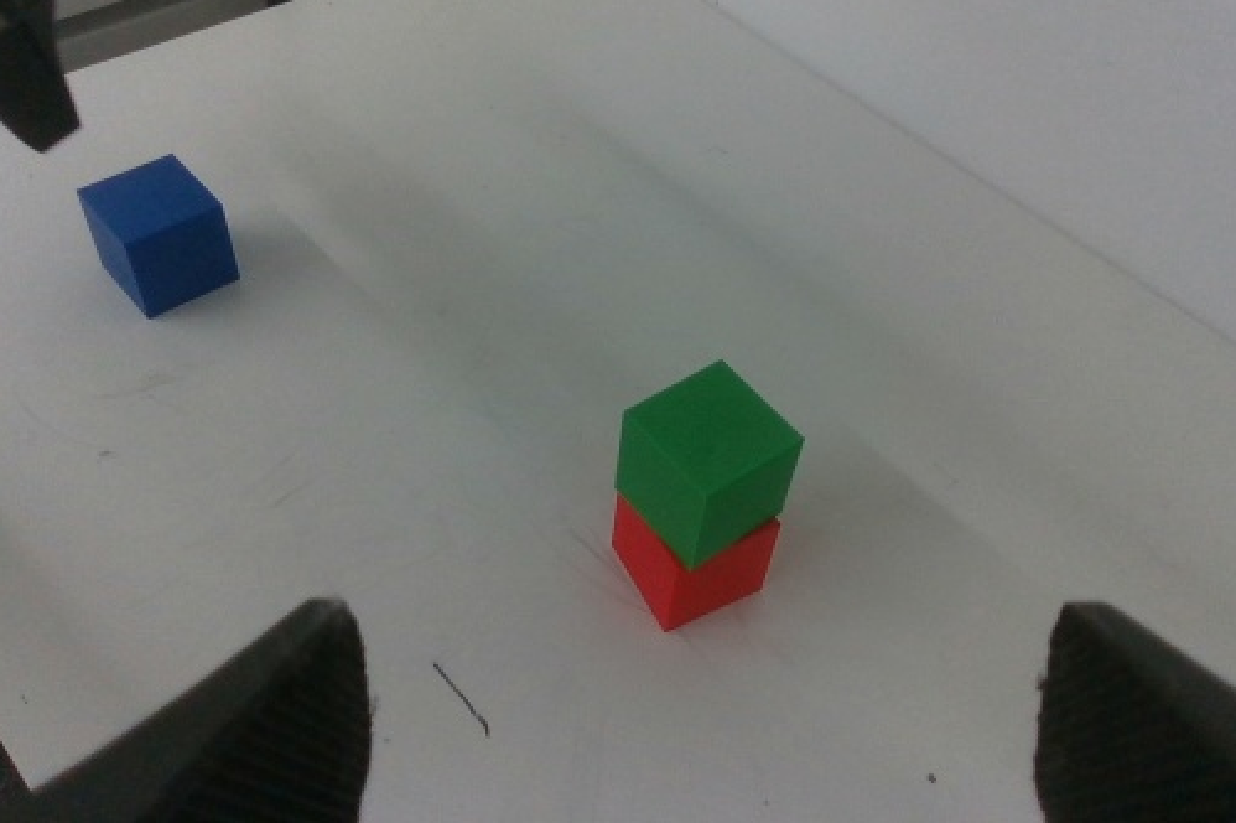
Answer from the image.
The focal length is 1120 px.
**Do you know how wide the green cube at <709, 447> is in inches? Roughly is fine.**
About 3 inches.

